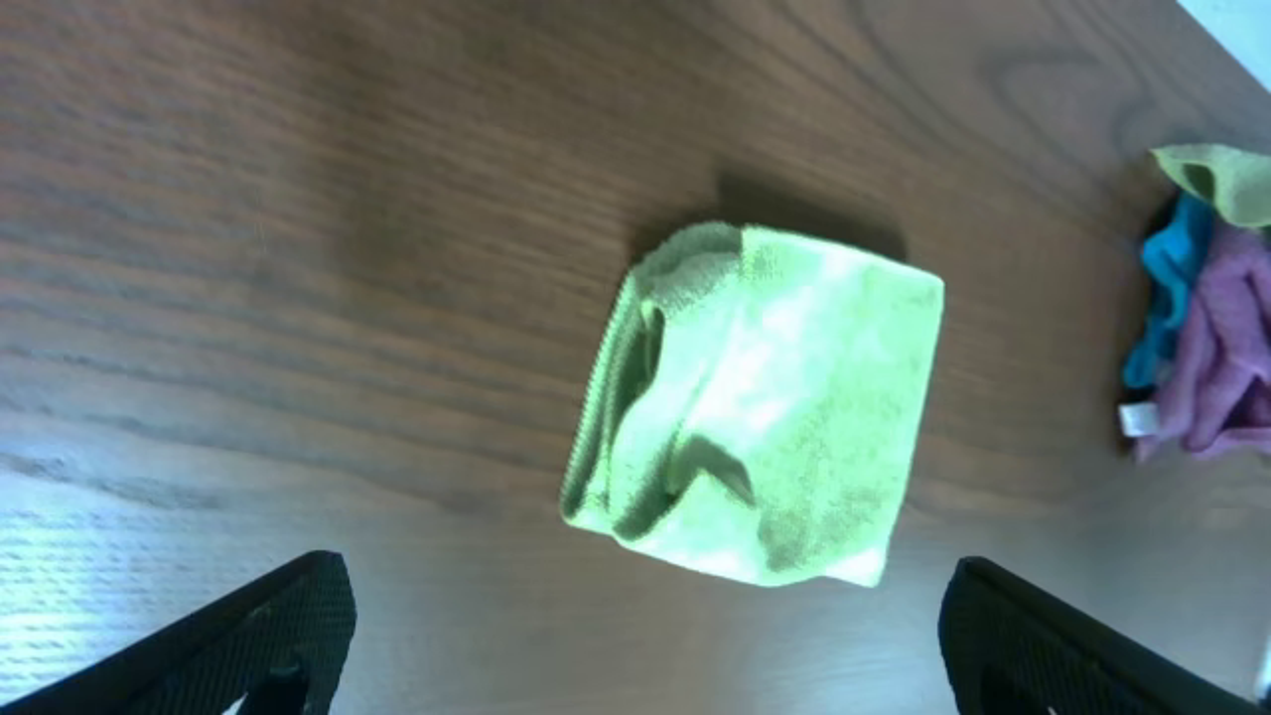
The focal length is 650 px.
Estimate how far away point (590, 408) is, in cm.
24.9
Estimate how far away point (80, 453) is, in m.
0.175
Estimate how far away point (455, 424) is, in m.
0.226
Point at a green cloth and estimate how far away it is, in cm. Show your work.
Position in the image: (743, 455)
Opposite edges: (712, 572), (797, 234)
Size in pixels = sqrt((797 - 712)^2 + (572 - 234)^2) = 349 px
Actual size: about 12.8 cm
Depth = focal length * actual size / size in pixels = 650 * 12.8 / 349 = 23.8 cm
